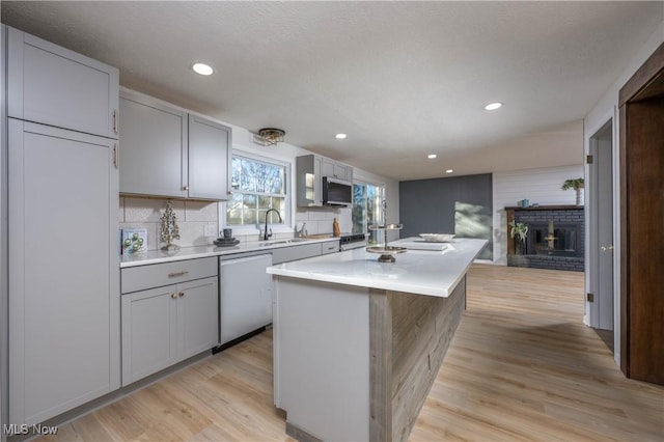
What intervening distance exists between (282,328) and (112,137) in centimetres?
159

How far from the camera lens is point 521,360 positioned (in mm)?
2311

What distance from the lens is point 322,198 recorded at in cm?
425

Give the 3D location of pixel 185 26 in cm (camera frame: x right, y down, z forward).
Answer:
(-83, -110, 160)

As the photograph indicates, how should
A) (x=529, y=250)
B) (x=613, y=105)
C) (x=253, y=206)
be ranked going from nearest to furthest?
(x=613, y=105), (x=253, y=206), (x=529, y=250)

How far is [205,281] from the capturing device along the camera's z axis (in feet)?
7.64

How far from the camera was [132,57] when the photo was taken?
1901 millimetres

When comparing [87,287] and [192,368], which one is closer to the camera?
[87,287]

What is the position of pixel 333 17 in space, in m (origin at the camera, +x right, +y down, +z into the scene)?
(0.01, -1.09, 1.52)

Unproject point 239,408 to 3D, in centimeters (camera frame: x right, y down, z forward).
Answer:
(-57, 116, 176)

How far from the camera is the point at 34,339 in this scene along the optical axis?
1479mm

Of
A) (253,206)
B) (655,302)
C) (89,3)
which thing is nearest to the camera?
(89,3)

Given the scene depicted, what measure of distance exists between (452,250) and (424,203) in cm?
599

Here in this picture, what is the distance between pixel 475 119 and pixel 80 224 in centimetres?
356

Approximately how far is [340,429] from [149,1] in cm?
229

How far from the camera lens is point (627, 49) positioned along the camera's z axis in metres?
1.84

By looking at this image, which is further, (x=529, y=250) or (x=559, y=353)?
(x=529, y=250)

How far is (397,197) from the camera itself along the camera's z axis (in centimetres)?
826

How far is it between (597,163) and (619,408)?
7.34 feet

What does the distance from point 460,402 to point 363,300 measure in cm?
114

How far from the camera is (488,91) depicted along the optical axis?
7.99 feet

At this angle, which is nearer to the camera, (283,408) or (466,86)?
(283,408)

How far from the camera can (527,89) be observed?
7.89ft
